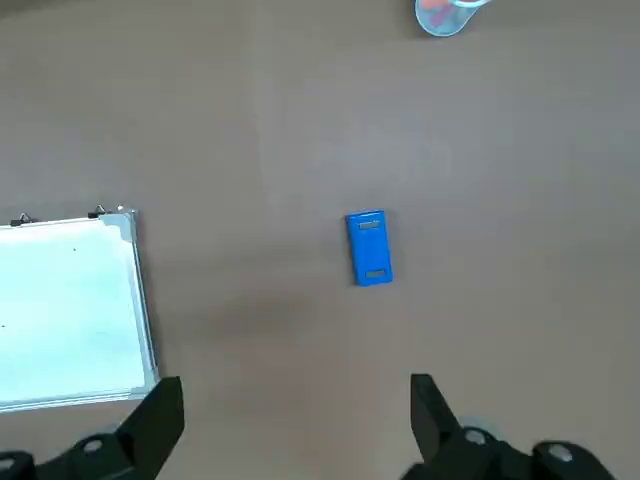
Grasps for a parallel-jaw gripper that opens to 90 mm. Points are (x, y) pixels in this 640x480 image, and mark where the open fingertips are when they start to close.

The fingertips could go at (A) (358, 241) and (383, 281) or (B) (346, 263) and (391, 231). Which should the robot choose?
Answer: B

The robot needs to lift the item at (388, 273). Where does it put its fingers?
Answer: [[344, 251], [392, 243]]

